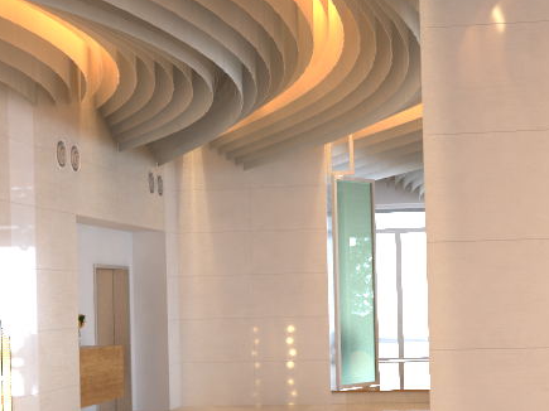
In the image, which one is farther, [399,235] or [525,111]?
[399,235]

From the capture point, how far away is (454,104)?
255 inches

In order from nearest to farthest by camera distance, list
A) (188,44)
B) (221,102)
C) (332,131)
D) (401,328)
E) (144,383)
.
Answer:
(188,44) → (221,102) → (332,131) → (144,383) → (401,328)

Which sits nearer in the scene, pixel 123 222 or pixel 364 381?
pixel 123 222

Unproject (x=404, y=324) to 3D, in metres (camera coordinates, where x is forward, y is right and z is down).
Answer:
(23.56, 2.76, 2.53)

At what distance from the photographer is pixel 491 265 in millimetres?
6370

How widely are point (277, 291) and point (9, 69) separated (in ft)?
22.0

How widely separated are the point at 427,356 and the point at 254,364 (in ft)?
25.3

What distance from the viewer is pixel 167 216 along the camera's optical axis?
1655 centimetres

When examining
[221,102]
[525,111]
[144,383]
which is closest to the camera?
[525,111]

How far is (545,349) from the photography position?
6.27 meters

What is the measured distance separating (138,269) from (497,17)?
10.7 meters

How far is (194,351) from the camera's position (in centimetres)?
1682

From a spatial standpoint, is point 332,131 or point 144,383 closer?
point 332,131

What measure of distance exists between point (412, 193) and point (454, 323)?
15.7 metres

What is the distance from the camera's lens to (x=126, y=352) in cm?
1615

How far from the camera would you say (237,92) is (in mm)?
11485

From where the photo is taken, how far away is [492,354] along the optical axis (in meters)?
6.33

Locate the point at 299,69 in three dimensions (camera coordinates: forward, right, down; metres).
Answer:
(12.01, 0.27, -1.43)

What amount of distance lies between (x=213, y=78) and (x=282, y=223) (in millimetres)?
6474

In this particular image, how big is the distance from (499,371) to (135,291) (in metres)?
10.7

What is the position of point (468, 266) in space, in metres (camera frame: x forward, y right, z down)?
(6.40, 1.12, 0.35)

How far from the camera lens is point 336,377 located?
16419 millimetres
